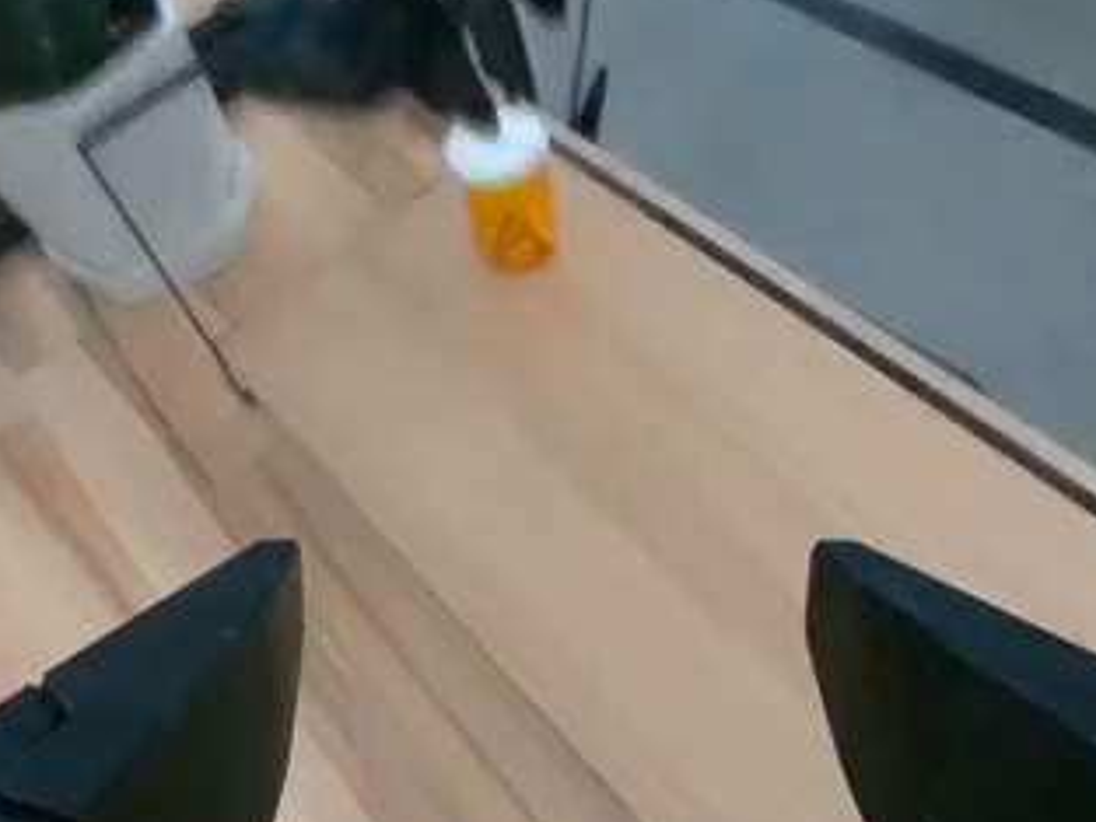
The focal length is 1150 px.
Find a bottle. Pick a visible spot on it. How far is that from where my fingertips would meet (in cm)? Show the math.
Where the fingertips would meet: pixel (569, 582), depth ≈ 10.9 cm
Bottle: pixel (495, 155), depth ≈ 50.2 cm
Ahead = object depth - fingertip depth = 50.2 - 10.9 = 39.3 cm
Right of the fingertips ≈ 0.6 cm
Down from the fingertips ≈ -12.0 cm
Straight-line distance = √(ahead² + right² + down²) = √(39.3² + 0.6² + (-12.0)²) = 41.1 cm
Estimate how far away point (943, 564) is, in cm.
41.5
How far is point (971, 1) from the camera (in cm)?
188.2
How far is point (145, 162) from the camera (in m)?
0.593
